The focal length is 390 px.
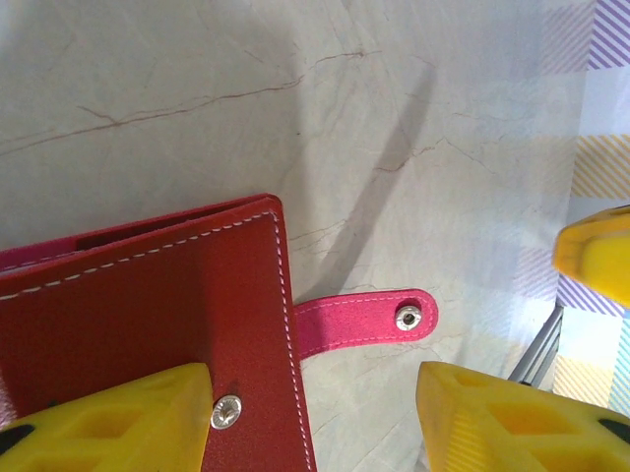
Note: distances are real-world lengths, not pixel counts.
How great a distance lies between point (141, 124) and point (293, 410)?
92 millimetres

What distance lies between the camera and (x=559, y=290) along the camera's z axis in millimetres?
613

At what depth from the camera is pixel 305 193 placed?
133 mm

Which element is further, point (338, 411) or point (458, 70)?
point (458, 70)

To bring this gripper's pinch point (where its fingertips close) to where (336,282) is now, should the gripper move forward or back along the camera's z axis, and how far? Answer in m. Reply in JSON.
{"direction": "forward", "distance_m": 0.061}

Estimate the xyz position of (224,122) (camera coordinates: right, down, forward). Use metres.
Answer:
(-0.023, -0.031, 0.105)

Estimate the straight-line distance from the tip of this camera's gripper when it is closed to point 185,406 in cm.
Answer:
3.0

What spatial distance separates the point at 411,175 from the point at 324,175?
65 mm

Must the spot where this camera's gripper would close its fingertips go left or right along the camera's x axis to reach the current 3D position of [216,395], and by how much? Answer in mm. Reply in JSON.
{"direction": "left", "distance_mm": 25}

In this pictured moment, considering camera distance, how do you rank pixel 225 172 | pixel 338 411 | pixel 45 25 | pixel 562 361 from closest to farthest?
pixel 45 25
pixel 225 172
pixel 338 411
pixel 562 361

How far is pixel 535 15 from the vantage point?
0.962 feet

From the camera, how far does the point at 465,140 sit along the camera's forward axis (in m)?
0.23

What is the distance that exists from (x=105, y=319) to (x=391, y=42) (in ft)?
0.48

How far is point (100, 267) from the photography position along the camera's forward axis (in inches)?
2.94

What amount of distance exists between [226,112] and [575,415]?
102 mm

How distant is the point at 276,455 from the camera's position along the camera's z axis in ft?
0.39

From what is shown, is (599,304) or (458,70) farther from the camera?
(599,304)

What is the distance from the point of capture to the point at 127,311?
7.9 centimetres

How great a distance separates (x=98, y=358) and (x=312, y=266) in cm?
7.9

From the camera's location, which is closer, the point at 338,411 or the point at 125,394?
the point at 125,394

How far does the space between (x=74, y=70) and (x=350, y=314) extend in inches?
4.22

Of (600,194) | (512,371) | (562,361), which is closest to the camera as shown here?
(512,371)

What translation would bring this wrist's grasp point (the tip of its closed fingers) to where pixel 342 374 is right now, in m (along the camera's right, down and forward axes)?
(0.013, 0.024, 0.074)

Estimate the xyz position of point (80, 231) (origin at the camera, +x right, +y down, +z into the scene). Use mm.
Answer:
(-49, -1, 83)

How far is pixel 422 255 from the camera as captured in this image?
0.681ft

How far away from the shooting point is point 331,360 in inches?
6.27

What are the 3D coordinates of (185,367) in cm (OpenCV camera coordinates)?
(-2.8, 2.9, 8.6)
